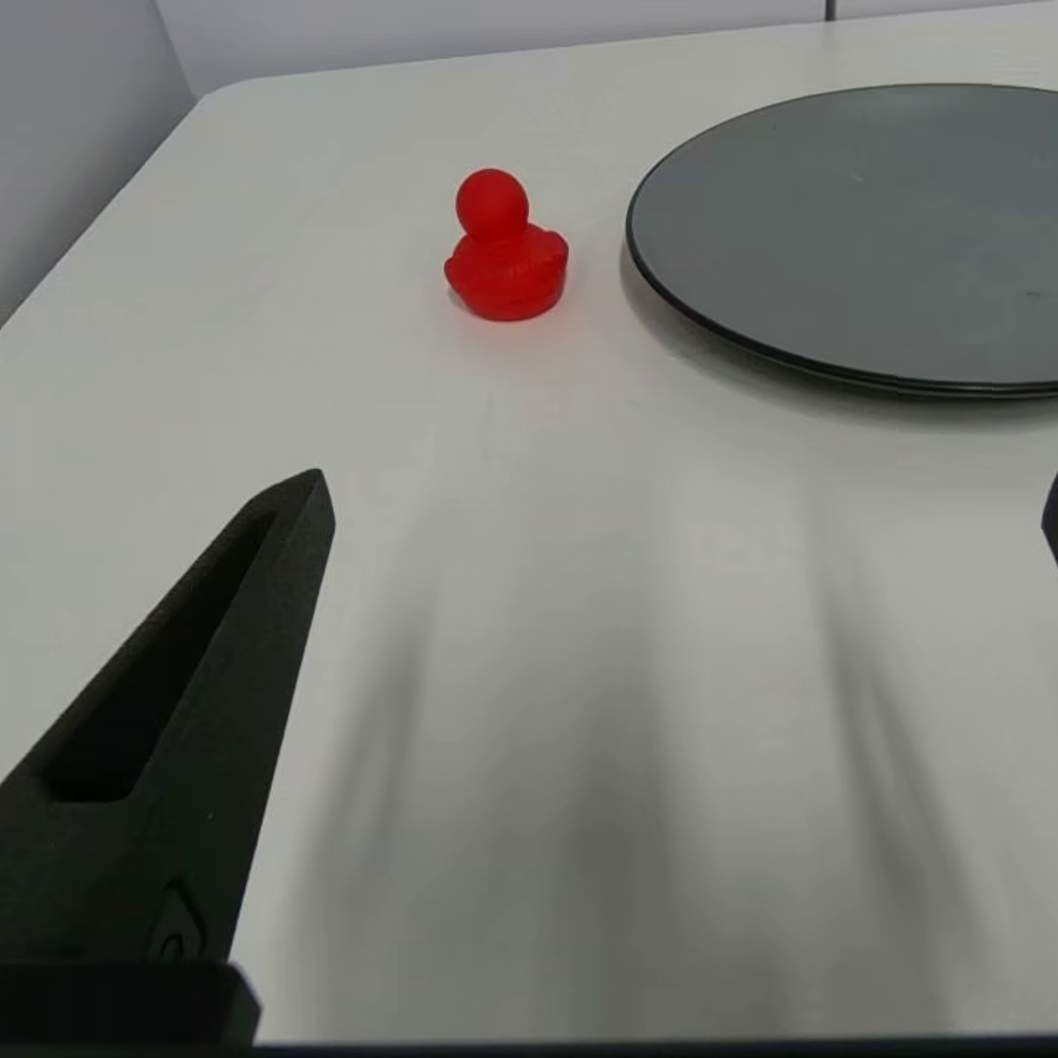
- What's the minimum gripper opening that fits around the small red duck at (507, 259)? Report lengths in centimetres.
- I'd say 3.8 centimetres.
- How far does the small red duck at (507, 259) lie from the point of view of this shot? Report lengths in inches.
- Roughly 13.1 inches from the viewpoint.
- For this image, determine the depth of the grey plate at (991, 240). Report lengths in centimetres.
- I'd say 34.2 centimetres.
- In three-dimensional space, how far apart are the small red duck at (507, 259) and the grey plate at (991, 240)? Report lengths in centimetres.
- Roughly 17.4 centimetres in a straight line.
